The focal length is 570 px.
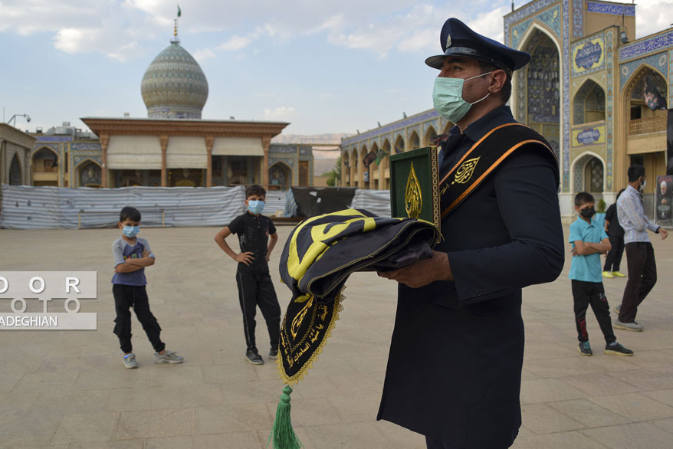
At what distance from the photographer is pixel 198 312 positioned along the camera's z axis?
6.18 metres

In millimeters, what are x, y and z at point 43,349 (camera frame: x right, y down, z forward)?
(-2424, 1030, 4684)

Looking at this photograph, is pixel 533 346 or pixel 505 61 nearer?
pixel 505 61

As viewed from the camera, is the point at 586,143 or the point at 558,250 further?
the point at 586,143

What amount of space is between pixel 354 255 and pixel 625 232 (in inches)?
196

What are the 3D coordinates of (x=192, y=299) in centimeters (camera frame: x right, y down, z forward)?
(-176, 91, 694)

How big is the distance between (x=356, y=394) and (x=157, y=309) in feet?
11.2

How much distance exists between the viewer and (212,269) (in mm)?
9512

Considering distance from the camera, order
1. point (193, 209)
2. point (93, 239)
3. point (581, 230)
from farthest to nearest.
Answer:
point (193, 209), point (93, 239), point (581, 230)

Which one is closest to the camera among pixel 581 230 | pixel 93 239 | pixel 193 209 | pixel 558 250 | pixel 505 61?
pixel 558 250

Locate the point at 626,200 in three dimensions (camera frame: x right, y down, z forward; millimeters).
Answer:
(2714, -225, 5440)

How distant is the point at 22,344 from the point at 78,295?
221 cm

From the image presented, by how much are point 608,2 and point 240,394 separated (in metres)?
24.7

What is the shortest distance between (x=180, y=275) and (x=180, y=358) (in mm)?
4550

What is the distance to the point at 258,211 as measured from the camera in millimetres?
4772

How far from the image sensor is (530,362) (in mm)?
4320

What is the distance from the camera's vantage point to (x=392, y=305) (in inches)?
260

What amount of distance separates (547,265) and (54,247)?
12.9 metres

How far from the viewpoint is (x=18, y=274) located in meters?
8.40

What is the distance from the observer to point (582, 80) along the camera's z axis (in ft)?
73.5

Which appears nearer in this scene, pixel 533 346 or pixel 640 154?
pixel 533 346

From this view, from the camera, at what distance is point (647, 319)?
5.84 metres

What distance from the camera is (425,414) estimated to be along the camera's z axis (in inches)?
62.2
